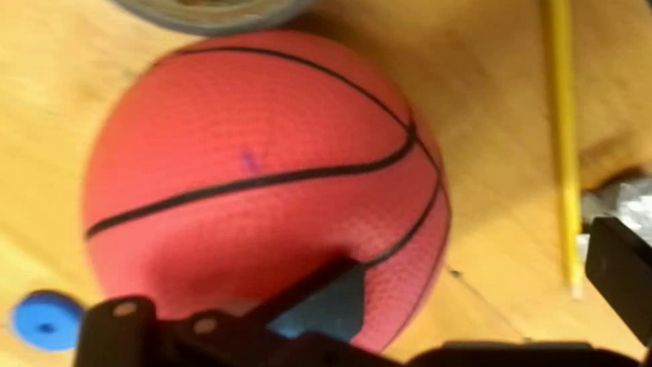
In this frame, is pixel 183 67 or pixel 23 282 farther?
pixel 23 282

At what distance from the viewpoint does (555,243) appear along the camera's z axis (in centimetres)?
24.5

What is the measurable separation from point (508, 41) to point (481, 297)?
14.2cm

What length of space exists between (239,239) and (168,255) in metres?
0.019

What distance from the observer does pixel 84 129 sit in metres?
0.228

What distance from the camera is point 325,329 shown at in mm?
92

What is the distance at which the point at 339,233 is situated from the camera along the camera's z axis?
13.1 centimetres

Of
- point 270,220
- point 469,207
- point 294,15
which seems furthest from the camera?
point 469,207

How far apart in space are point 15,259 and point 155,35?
0.494 feet

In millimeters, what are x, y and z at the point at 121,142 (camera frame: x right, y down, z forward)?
(-55, -11, 139)

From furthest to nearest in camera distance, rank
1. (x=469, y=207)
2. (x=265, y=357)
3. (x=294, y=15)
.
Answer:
1. (x=469, y=207)
2. (x=294, y=15)
3. (x=265, y=357)

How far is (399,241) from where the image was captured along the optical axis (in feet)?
0.460

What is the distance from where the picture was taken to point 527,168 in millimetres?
223

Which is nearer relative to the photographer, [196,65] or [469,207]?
[196,65]

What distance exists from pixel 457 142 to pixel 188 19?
0.123 meters

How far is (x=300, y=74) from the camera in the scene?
138 millimetres

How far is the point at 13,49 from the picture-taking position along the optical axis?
0.210m

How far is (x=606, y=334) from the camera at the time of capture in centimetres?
27.6

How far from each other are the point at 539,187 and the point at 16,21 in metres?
0.235

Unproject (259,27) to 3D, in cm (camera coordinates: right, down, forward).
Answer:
(-2.4, -5.8, 18.3)

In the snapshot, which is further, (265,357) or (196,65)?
(196,65)

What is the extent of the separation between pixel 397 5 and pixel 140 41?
0.343 feet

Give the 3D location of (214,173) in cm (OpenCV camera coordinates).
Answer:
(-2.8, -0.3, 12.7)
